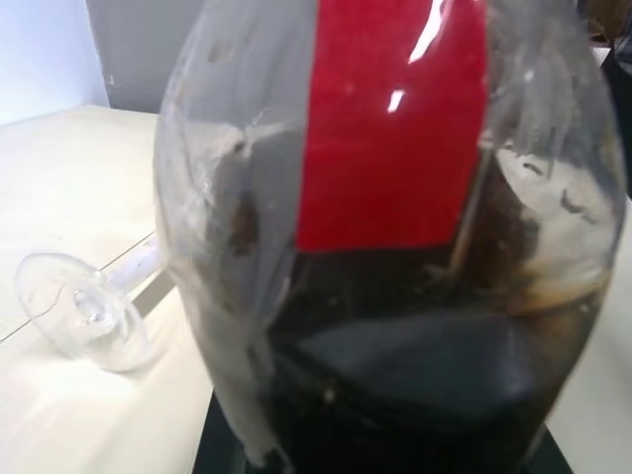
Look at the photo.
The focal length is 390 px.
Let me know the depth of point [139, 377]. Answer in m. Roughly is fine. 0.20 meters
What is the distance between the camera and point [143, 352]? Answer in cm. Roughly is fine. 21 centimeters
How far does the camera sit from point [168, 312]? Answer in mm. 230 millimeters
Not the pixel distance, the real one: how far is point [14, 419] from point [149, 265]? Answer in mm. 103 millimeters
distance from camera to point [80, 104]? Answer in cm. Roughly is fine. 67 centimeters
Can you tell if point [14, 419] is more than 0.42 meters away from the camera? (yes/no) no
